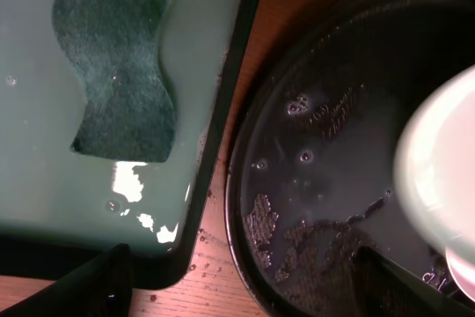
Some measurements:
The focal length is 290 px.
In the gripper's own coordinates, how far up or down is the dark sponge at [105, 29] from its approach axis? up: 2.6 in
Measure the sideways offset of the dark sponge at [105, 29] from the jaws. left: 3.5 in
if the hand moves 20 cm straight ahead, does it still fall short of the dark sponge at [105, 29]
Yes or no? no
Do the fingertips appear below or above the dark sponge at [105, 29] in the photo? below
